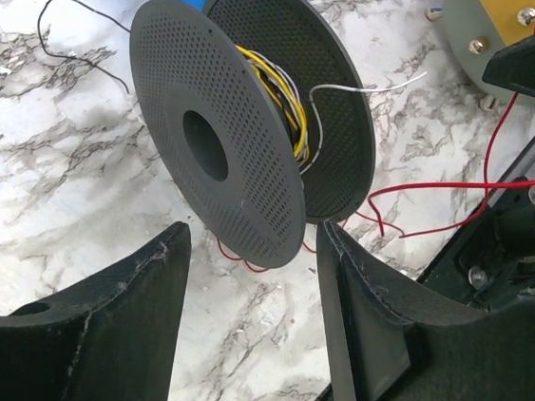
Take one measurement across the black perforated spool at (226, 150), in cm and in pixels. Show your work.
Physical size ≈ 18.4 cm
Edge pixels: (152, 1), (283, 263)
Size in the image = sqrt((283 - 152)^2 + (263 - 1)^2) = 293 px
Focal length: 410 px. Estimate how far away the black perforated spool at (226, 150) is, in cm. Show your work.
Depth = focal length * physical size / size in the image = 410 * 18.4 / 293 = 25.7 cm
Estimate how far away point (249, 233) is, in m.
0.29
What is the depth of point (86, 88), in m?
0.36
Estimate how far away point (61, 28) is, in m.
0.37
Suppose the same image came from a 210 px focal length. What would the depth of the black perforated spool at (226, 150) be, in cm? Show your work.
Depth = focal length * physical size / size in the image = 210 * 18.4 / 293 = 13.2 cm
